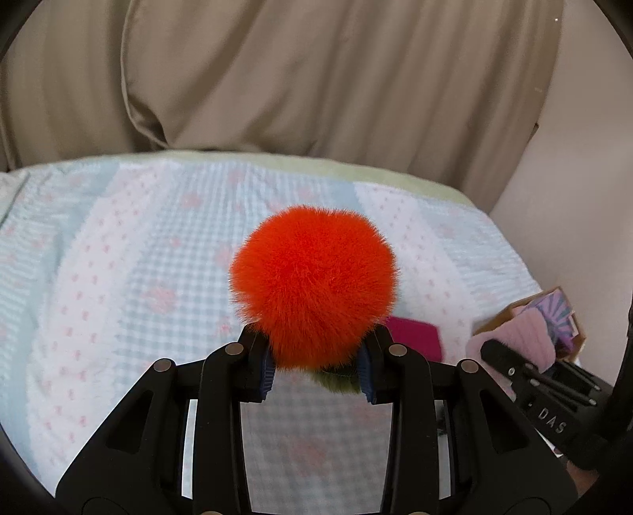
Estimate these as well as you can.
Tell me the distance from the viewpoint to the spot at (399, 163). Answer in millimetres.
704 mm
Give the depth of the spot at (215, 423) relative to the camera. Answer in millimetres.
47 mm
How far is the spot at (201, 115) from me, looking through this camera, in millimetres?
454 mm
